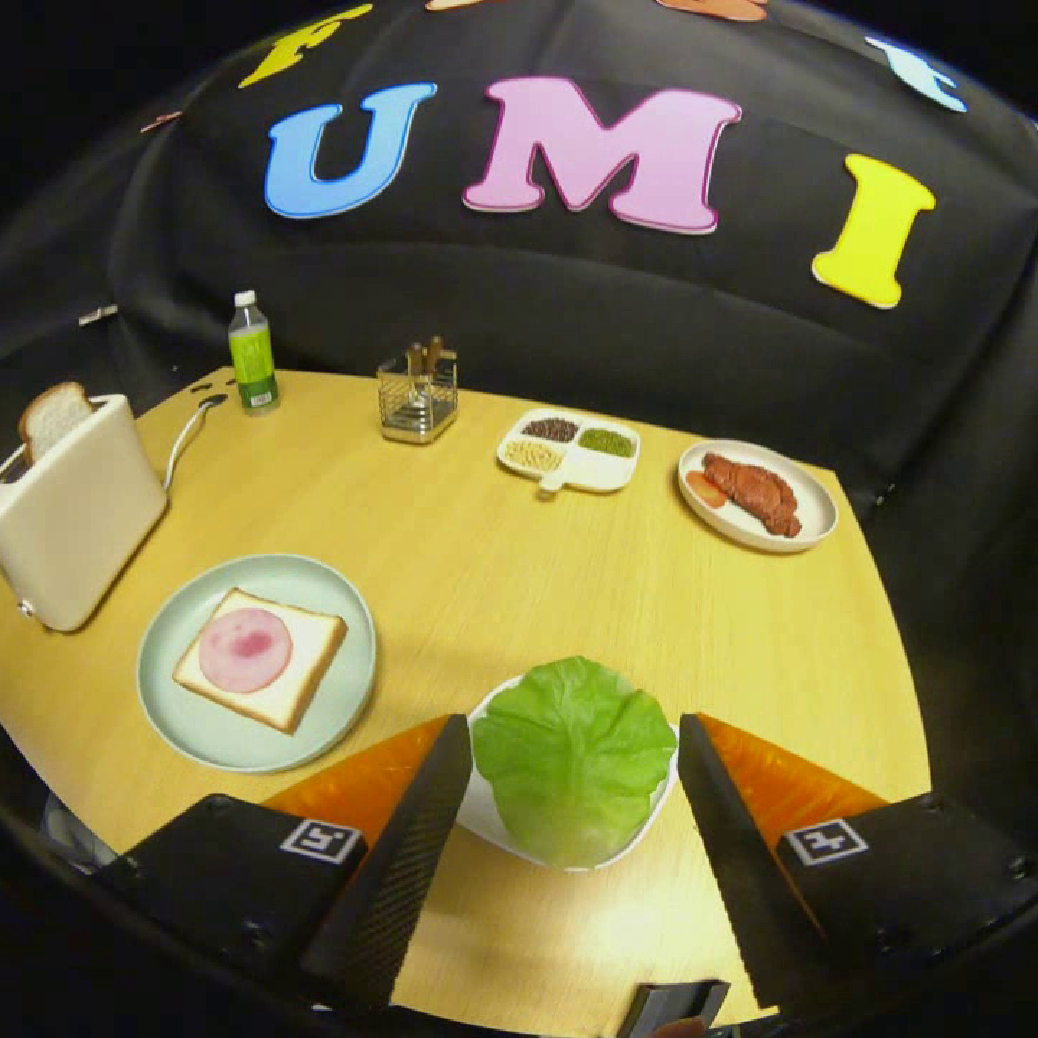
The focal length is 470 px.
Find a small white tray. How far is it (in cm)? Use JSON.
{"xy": [591, 470], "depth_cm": 51.8}
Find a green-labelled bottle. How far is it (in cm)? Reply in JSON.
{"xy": [251, 351], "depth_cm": 47.7}
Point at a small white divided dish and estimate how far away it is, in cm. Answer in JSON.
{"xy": [731, 521], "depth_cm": 45.2}
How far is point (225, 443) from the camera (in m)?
0.495
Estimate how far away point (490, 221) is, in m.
0.510
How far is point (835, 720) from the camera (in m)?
0.316
